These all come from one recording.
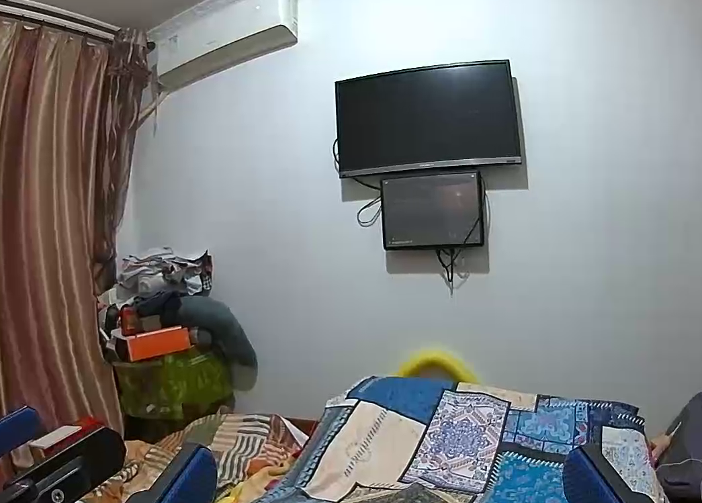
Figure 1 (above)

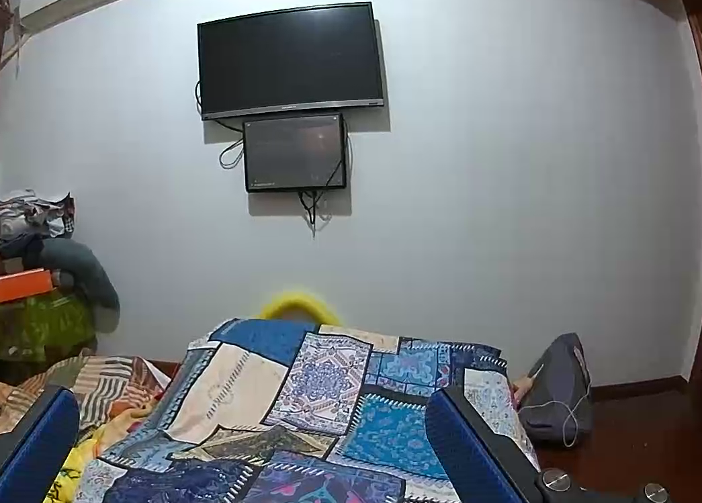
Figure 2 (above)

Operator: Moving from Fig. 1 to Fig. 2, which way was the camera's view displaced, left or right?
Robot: right
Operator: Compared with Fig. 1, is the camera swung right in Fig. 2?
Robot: yes
